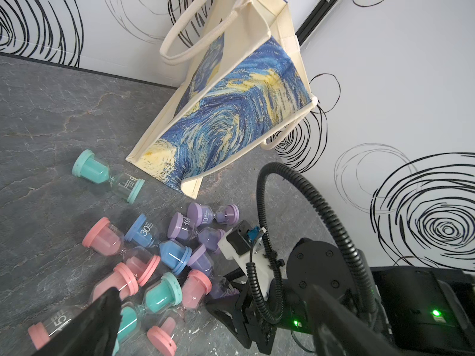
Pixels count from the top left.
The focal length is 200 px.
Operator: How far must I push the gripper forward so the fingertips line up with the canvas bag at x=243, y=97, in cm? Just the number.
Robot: 25.6
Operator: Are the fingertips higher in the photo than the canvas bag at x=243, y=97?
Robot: no
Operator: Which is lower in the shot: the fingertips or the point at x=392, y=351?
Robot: the point at x=392, y=351
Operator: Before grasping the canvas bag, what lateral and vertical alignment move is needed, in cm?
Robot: right by 4.6 and up by 5.7
